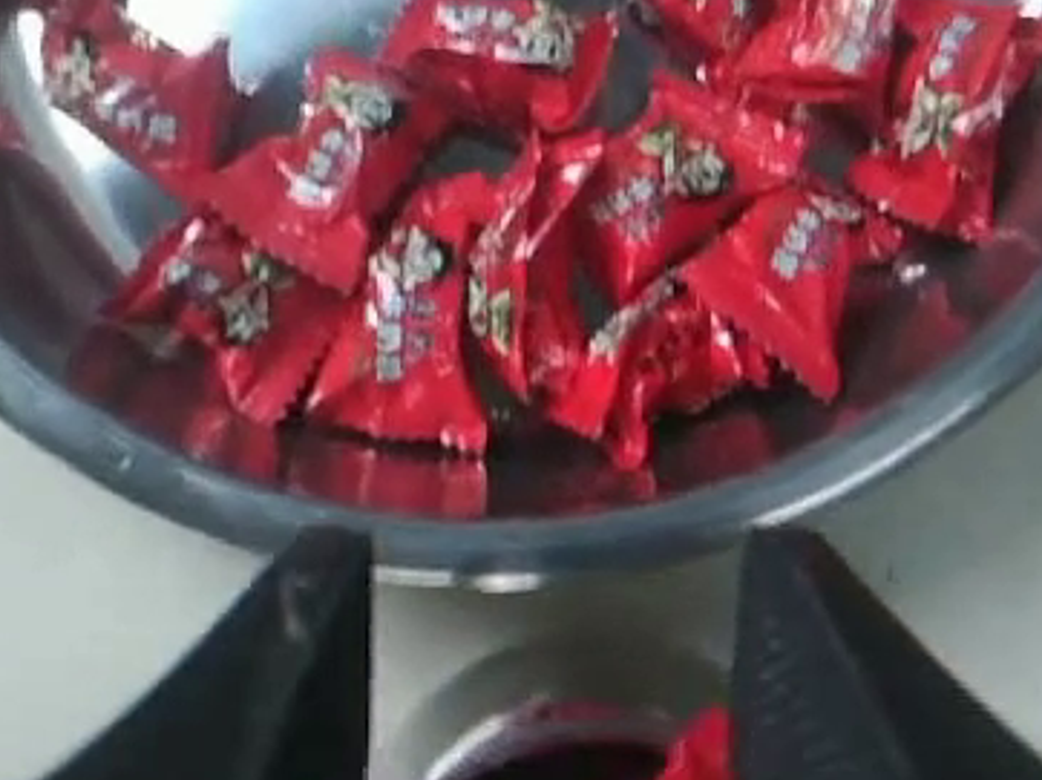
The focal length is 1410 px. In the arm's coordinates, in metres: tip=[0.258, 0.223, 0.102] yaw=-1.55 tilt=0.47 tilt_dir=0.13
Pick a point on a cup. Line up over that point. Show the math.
Cup: at (490, 775)
Where the gripper would land: (582, 541)
Offset right in the image ≈ -0.009 m
Offset up in the image ≈ -0.022 m
Image right, in the arm's axes = (cos(yaw), sin(yaw)) = (cos(-1.55), sin(-1.55)) = (0.021, -1.000)
Image up, in the arm's axes = (-sin(yaw), cos(yaw)) = (1.000, 0.021)
Move = offset right × image right + offset up × image up = -0.009 × (0.021, -1.000) + (-0.022) × (1.000, 0.021) = (-0.022, 0.009) m
New position = tip + move = (0.258, 0.223) + (-0.022, 0.009) = (0.236, 0.232) m
Distance to move = √((-0.022)² + 0.009²) = 0.024 m
Lined up already (within 0.02 m)? 0.024 ≥ 0.02, so no
